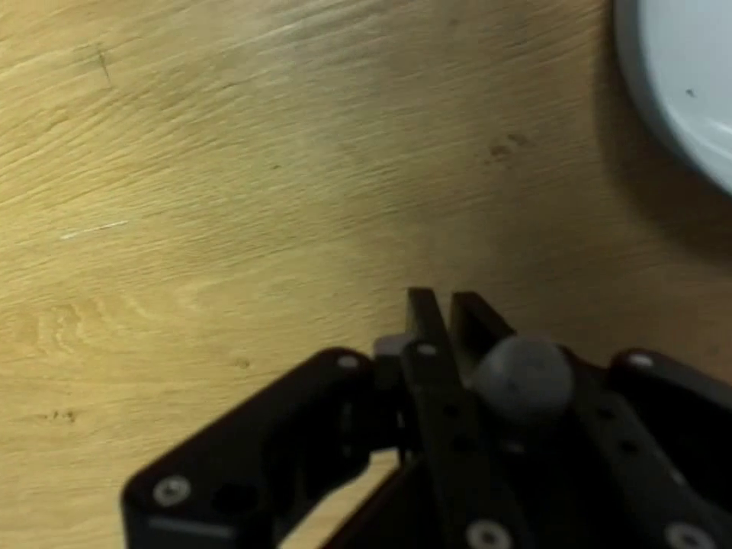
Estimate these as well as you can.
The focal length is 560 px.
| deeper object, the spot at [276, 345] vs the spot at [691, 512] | spot at [276, 345] |
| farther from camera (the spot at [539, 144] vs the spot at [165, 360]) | spot at [165, 360] |
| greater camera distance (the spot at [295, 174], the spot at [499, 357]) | spot at [295, 174] |
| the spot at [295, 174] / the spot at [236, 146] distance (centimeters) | 3.3 |
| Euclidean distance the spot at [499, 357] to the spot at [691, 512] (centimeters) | 5.0 |
